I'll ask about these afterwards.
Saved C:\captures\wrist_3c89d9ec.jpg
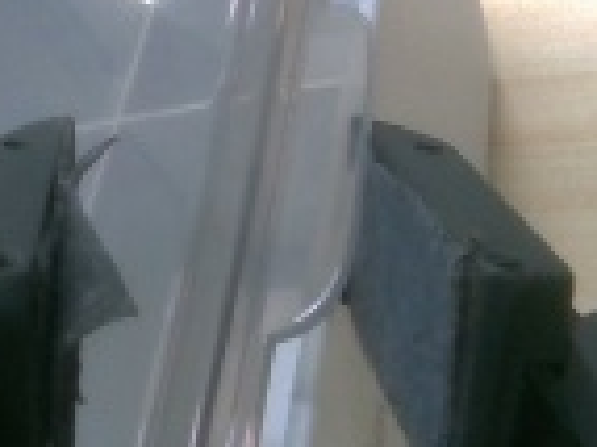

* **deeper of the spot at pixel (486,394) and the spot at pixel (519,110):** The spot at pixel (519,110)
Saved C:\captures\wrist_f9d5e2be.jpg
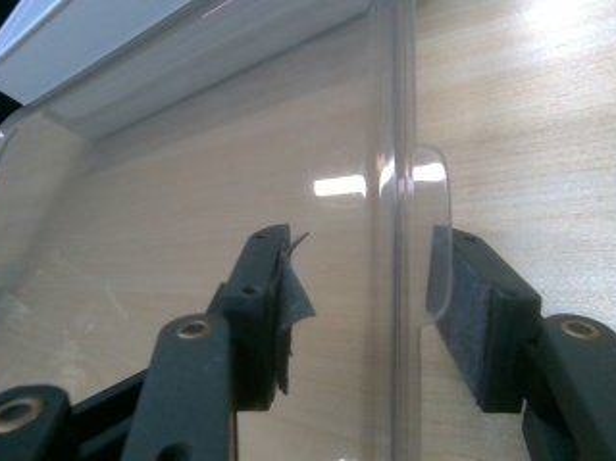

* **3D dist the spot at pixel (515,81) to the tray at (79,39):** 223 mm
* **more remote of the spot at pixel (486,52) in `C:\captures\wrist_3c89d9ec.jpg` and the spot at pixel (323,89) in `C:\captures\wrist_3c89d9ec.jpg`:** The spot at pixel (486,52) in `C:\captures\wrist_3c89d9ec.jpg`
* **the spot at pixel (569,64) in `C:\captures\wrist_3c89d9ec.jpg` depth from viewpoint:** 217 mm
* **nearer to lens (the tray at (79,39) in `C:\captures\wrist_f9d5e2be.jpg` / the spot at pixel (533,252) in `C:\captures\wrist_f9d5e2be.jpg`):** The spot at pixel (533,252) in `C:\captures\wrist_f9d5e2be.jpg`
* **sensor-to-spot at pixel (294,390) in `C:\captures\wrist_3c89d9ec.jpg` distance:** 99 mm
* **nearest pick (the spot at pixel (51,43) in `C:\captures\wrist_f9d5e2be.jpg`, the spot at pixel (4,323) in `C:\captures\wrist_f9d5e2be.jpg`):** The spot at pixel (51,43) in `C:\captures\wrist_f9d5e2be.jpg`
